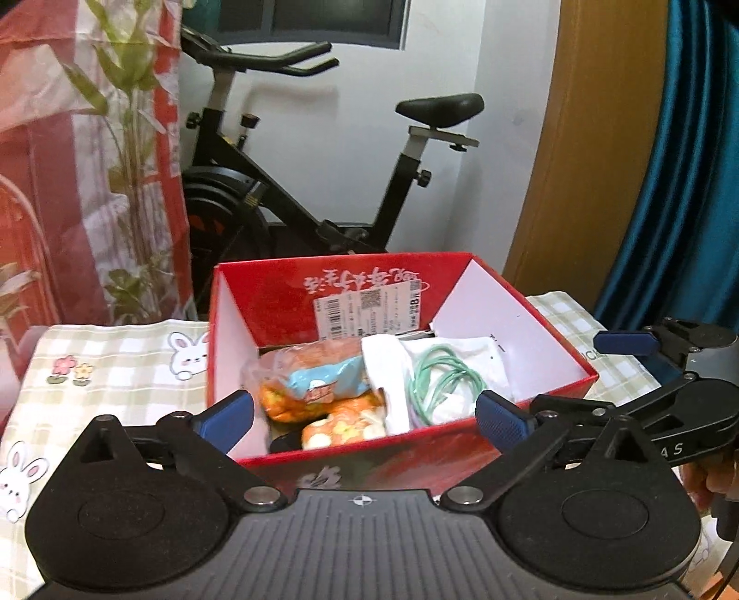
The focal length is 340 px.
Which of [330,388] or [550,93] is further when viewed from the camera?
[550,93]

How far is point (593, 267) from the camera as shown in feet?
2.424

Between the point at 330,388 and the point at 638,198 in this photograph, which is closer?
the point at 330,388

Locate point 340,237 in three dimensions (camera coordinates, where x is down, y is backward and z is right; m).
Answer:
(-0.177, -0.827, -0.058)

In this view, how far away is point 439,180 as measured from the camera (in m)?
1.222

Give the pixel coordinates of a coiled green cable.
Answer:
[444,381]

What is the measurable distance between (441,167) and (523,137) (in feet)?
1.475

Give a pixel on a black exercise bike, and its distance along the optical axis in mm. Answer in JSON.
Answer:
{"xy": [294, 202], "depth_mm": 974}

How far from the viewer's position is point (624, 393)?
0.399 meters

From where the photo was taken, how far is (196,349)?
402 millimetres

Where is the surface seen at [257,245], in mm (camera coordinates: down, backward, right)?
(-204, -1030, -334)

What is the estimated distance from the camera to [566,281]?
0.764 m

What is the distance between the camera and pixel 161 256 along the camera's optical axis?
0.752 meters

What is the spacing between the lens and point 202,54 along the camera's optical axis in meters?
0.551

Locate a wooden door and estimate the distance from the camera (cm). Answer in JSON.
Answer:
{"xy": [590, 152], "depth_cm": 57.2}

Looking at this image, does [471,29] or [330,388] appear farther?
[471,29]

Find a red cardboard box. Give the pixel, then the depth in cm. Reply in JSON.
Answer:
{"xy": [350, 455], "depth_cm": 18.2}

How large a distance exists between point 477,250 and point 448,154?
0.402m

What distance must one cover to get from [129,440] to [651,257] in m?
1.023

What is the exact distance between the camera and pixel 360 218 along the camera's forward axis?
4.211 ft
